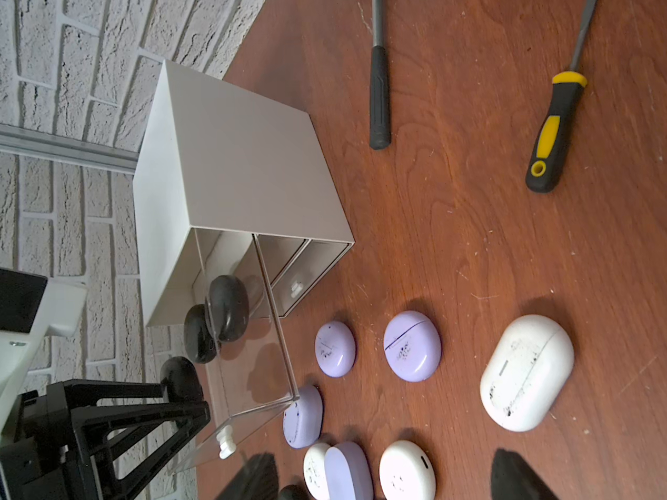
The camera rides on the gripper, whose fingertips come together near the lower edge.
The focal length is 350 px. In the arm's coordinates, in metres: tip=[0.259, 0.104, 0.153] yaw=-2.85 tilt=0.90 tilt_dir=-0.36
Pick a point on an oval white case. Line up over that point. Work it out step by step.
Oval white case: pixel (526, 372)
Spot straight below the gripper: (563, 382)
Gap right in the image ≈ -0.017 m
Gap up in the image ≈ 0.004 m
Image right, in the arm's axes = (cos(yaw), sin(yaw)) = (cos(-2.85), sin(-2.85)) = (-0.958, -0.287)
Image up, in the arm's axes = (-sin(yaw), cos(yaw)) = (0.287, -0.958)
Move = gap right · image right + gap up · image up = -0.017 · (-0.958, -0.287) + 0.004 · (0.287, -0.958) = (0.017, 0.001) m
Target = tip + move = (0.259, 0.104) + (0.017, 0.001) = (0.276, 0.105) m
Distance to move = √(0.017² + 0.001²) = 0.017 m
Lined up to begin with (within 0.02 m)? 0.017 < 0.02, so yes
